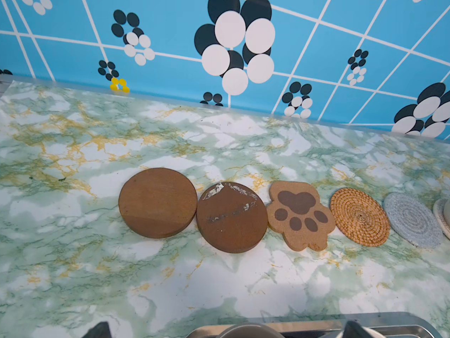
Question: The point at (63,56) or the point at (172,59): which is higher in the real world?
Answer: point at (172,59)

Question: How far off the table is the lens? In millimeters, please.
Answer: 309

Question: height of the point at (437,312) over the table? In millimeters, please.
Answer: 0

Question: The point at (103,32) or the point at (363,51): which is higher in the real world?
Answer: point at (363,51)

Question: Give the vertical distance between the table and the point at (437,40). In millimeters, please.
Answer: 175

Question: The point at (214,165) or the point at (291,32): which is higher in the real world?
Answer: point at (291,32)

